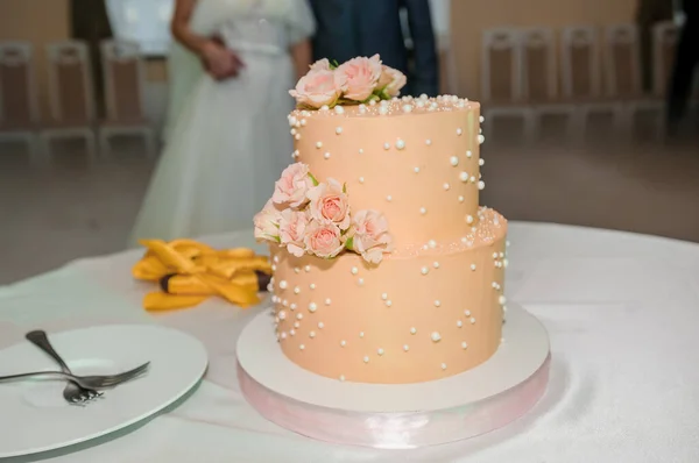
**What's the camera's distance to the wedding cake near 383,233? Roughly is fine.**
101 cm

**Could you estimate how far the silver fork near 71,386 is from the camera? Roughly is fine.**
106 cm

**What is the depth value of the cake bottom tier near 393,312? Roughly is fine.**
102 cm

